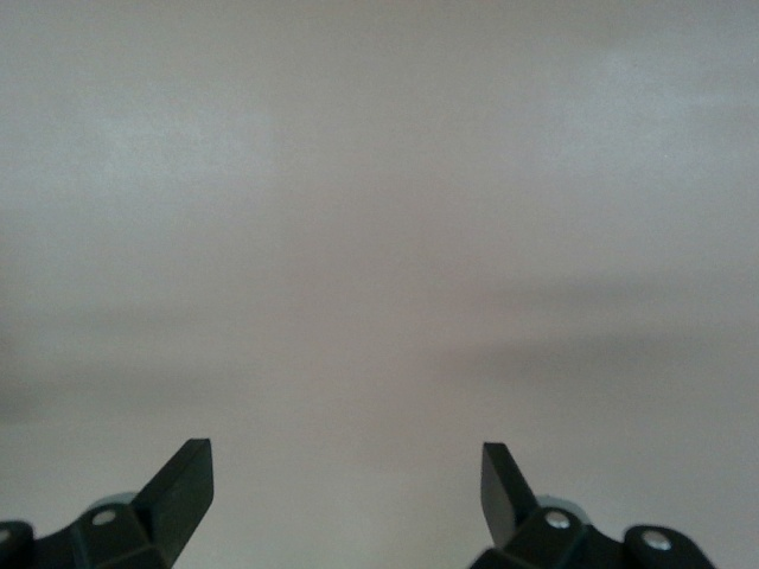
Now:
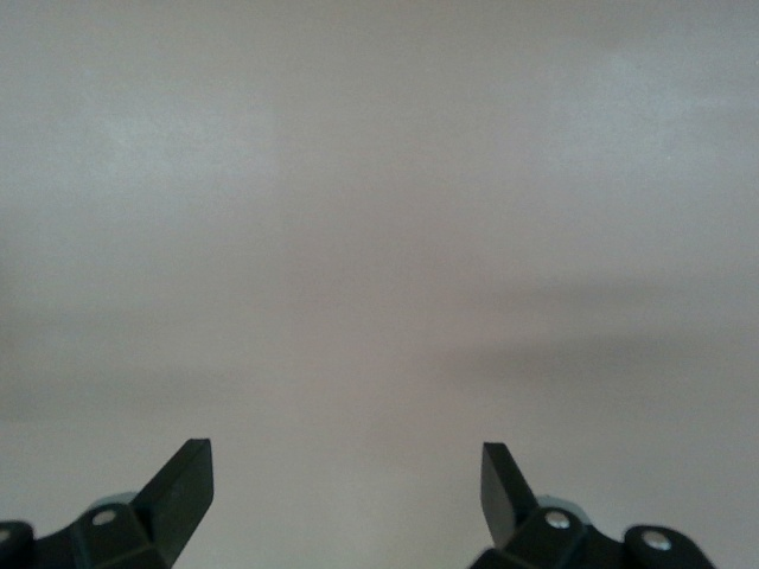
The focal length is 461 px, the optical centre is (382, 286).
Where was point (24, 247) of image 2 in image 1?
[22, 248]
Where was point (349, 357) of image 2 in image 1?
[347, 357]
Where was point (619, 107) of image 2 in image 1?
[616, 105]
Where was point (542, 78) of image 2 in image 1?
[539, 77]
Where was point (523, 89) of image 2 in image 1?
[520, 88]
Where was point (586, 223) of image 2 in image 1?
[584, 222]
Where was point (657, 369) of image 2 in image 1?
[656, 368]
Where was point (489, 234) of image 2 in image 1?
[486, 233]
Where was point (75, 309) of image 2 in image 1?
[73, 311]
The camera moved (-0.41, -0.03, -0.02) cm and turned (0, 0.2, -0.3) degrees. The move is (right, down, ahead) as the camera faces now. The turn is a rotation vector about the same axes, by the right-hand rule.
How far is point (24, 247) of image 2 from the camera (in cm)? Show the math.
Same point in image 1: (22, 248)
Lens distortion: small
With the camera's turn undone = (22, 248) rotated by (0, -0.2, 0.3) degrees = (20, 246)
Disparity in x = 20 - 24 = -4 px, too small to triangulate
Depth: about 51.2 cm
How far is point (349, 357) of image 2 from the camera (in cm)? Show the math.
Same point in image 1: (347, 357)
Lens distortion: small
With the camera's turn undone = (347, 357) rotated by (0, -0.2, 0.3) degrees = (345, 357)
Disparity in x = 345 - 349 = -4 px, too small to triangulate
Depth: about 53.9 cm
